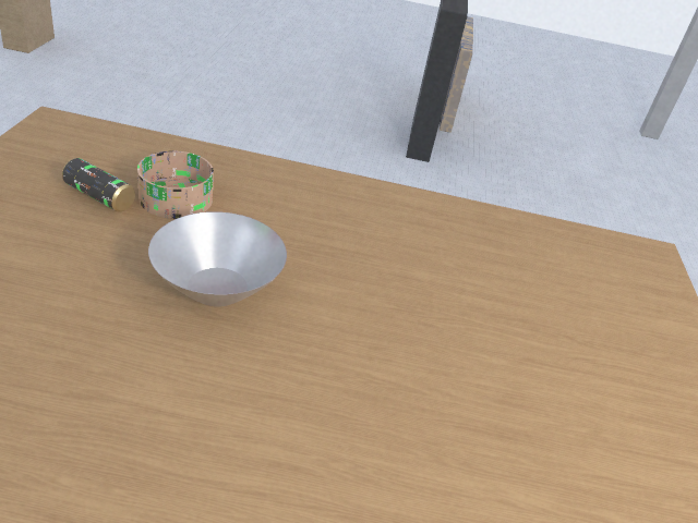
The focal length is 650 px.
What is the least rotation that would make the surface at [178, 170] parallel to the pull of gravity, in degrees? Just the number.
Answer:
0
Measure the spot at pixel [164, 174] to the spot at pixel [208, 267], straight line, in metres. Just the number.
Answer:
0.286
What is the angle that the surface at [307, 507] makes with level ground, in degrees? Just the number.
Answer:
0
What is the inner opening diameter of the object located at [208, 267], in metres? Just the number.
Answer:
0.204
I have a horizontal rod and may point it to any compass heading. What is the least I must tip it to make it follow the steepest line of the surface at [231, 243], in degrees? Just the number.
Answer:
51
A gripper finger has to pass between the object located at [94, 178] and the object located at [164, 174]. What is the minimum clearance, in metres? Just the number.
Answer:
0.008
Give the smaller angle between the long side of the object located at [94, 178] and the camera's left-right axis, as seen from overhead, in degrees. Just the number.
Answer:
32
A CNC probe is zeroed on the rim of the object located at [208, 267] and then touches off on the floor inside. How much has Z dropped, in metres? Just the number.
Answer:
0.073
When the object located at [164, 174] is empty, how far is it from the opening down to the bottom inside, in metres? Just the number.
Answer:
0.056
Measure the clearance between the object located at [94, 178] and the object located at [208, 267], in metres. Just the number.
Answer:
0.162
